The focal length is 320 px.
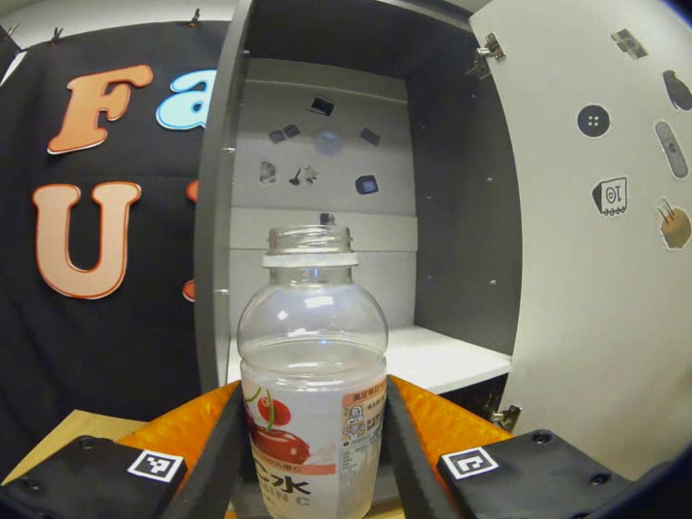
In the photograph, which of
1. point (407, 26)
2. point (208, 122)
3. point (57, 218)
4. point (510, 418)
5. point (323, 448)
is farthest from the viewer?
point (57, 218)

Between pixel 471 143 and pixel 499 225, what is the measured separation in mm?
154

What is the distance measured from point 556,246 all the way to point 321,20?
0.485 meters

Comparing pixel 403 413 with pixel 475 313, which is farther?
pixel 475 313

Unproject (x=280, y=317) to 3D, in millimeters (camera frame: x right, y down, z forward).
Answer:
(-23, 24, 108)

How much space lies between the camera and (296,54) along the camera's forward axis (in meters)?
0.467

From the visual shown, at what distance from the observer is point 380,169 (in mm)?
551

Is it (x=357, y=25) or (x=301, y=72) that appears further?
(x=301, y=72)

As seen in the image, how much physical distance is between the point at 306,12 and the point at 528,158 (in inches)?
15.38

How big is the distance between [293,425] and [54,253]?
2.396 feet

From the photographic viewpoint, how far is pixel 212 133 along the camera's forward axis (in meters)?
0.193

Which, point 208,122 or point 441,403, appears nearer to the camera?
point 441,403

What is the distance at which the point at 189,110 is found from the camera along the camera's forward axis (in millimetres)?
587

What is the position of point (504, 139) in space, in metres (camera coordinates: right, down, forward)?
(0.219, -0.176, 0.348)

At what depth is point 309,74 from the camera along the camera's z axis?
51.0cm

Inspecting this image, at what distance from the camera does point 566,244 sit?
270 millimetres

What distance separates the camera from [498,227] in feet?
1.246

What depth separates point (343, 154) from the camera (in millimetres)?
529

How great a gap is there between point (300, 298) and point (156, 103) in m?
0.769

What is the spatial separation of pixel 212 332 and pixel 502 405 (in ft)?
1.203

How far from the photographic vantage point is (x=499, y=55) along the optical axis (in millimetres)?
303

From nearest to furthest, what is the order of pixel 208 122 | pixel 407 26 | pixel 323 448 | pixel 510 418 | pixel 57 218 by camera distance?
pixel 323 448
pixel 208 122
pixel 510 418
pixel 407 26
pixel 57 218

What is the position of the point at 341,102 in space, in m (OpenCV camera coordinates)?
(-0.001, -0.345, 0.532)
